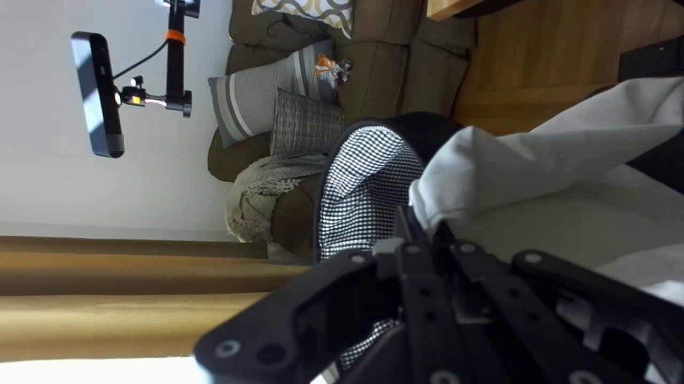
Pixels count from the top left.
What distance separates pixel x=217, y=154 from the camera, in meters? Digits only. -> 2.013
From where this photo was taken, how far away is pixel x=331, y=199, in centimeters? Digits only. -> 64.8
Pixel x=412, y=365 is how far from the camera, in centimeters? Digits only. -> 7.3
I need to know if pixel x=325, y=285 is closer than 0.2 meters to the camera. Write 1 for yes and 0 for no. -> 1
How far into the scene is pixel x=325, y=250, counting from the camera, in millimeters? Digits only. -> 651
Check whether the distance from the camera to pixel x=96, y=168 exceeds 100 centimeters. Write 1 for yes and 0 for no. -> 1
